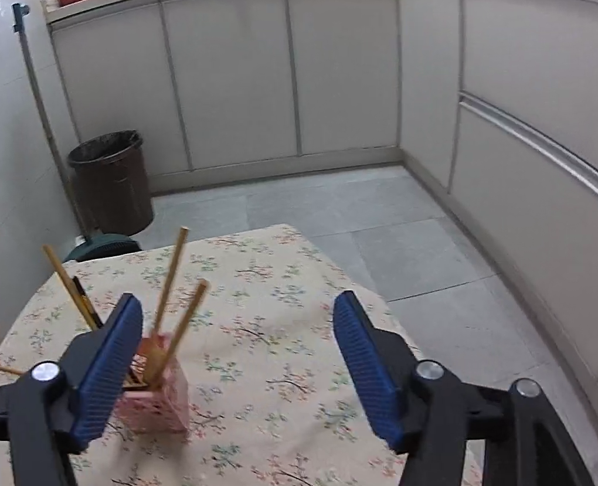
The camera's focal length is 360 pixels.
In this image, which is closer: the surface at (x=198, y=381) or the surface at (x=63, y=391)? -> The surface at (x=63, y=391).
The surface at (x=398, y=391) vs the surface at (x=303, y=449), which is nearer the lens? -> The surface at (x=398, y=391).
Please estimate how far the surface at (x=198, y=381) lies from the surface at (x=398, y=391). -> About 38.0 centimeters.
